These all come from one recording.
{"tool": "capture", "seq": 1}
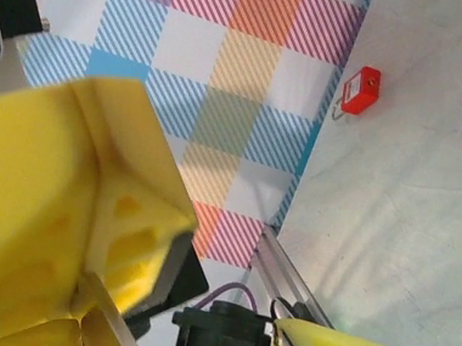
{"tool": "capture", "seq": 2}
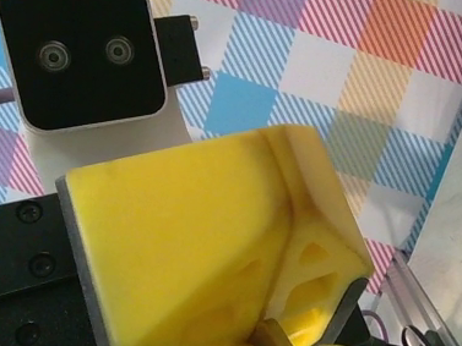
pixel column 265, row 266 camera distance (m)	0.07
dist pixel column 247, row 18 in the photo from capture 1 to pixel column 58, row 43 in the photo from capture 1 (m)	0.27
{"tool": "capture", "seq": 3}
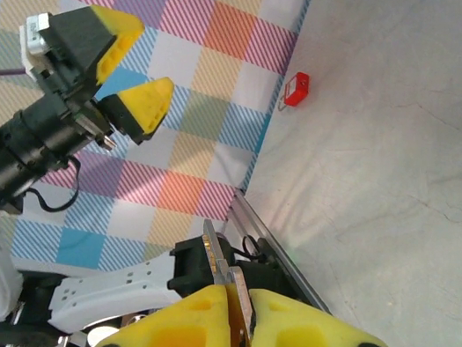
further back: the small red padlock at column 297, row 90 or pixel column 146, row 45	pixel column 146, row 45
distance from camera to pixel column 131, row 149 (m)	0.71
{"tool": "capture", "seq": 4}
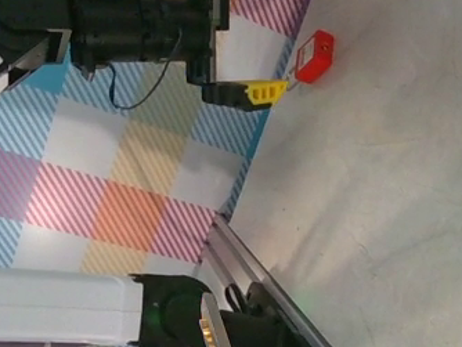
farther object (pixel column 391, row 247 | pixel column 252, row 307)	pixel column 252, row 307
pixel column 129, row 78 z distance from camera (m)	0.72
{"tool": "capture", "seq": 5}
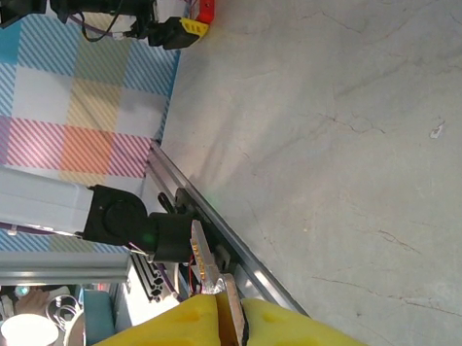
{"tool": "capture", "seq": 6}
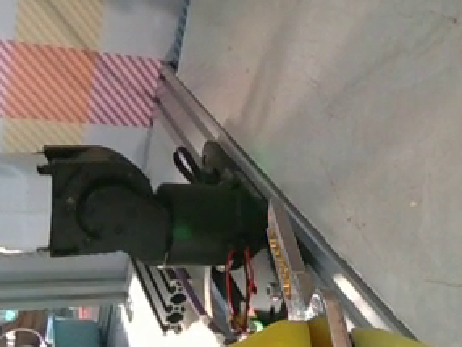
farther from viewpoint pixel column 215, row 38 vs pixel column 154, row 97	pixel column 154, row 97
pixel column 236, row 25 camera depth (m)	0.55
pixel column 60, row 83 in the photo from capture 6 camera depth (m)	0.74
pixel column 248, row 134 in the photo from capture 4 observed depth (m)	0.78
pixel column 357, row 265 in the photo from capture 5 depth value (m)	0.27
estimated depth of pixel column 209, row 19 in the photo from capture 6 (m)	0.61
